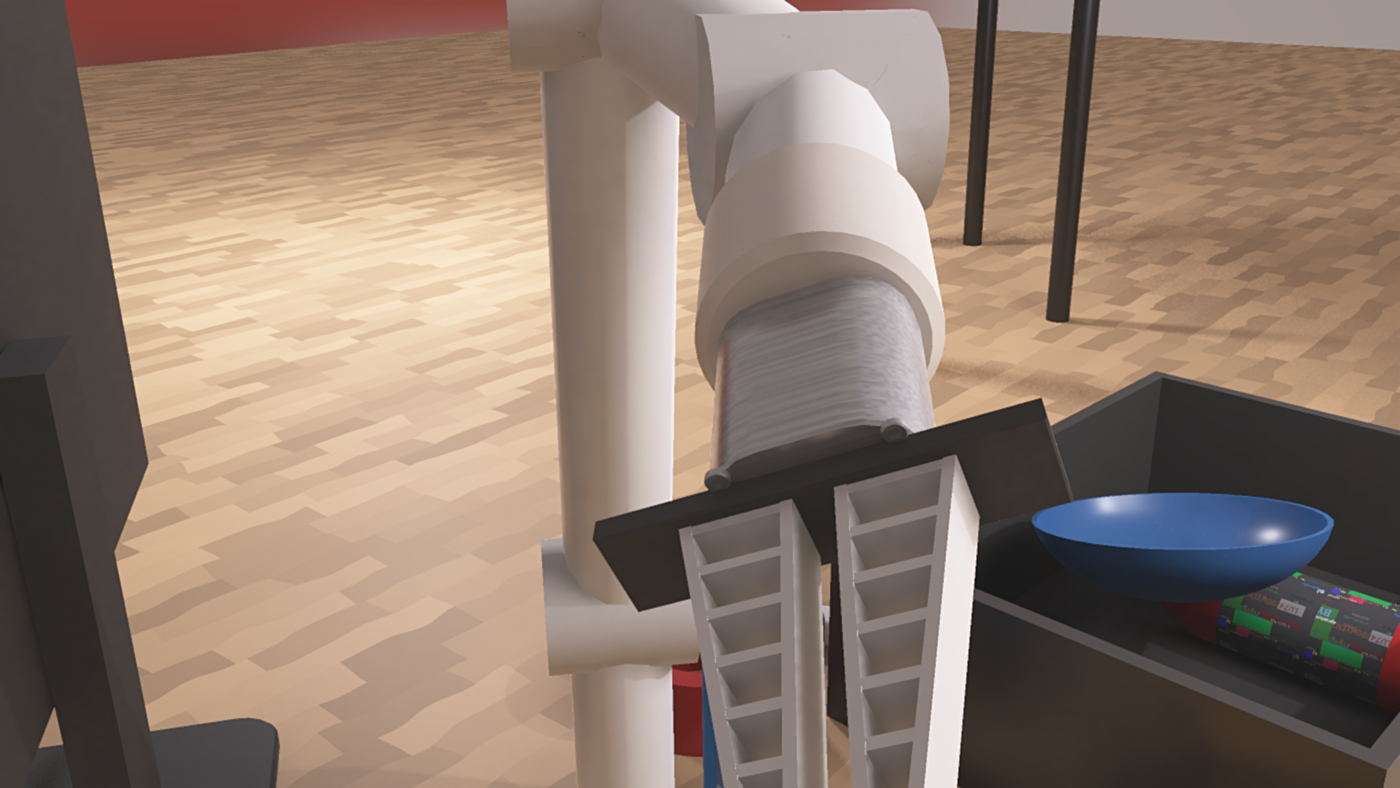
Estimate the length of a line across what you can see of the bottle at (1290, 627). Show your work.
True size ~ 5.9 cm
Edges: (1276, 666), (1310, 577)
Size in pixels = sqrt((1310 - 1276)**2 + (666 - 577)**2) = 95 px
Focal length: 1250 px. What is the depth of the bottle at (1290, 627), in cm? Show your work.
Distance = focal length * true size / size in pixels = 1250 * 5.9 / 95 = 77.6 cm
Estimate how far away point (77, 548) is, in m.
0.558
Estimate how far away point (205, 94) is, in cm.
364.7
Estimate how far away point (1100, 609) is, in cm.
87.4
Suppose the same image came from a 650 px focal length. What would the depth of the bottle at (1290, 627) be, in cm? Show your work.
Distance = focal length * true size / size in pixels = 650 * 5.9 / 95 = 40.4 cm
